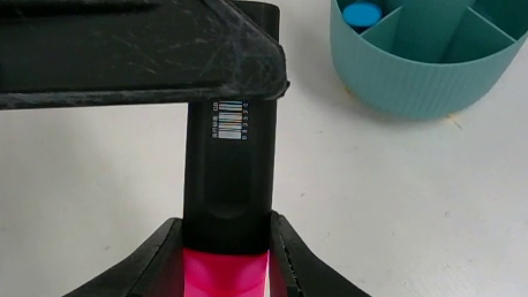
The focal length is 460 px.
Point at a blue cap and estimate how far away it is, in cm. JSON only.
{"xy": [361, 15], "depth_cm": 31.4}
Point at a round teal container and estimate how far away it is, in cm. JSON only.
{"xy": [443, 44], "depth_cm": 34.4}
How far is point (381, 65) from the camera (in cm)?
32.3
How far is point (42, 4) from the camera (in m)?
0.105
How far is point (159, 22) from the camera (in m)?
0.109
